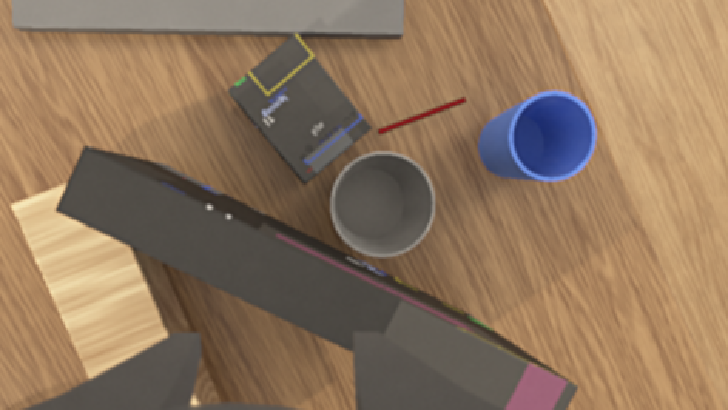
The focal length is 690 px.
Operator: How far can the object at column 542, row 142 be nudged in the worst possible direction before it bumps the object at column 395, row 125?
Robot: 1.5 centimeters
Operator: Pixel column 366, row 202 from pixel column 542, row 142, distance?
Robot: 9.4 centimeters
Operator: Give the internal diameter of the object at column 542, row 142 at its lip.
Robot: 3.5 centimeters
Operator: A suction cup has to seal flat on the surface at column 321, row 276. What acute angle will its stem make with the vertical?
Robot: 0 deg
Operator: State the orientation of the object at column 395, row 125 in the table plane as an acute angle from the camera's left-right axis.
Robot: 20 deg
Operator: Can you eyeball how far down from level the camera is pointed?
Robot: 84 deg
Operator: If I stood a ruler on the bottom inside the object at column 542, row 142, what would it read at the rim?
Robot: 5.1 centimeters
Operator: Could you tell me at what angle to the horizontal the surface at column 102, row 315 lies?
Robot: 0 deg
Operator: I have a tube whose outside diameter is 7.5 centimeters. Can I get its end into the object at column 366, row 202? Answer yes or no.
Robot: No
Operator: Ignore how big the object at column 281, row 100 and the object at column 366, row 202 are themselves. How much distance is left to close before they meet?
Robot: 0.8 centimeters
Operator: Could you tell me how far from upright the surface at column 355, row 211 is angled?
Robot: 90 deg
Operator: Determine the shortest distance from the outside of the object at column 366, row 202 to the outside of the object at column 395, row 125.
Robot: 1.7 centimeters
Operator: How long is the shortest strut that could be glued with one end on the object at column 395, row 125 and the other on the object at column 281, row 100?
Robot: 0.5 centimeters
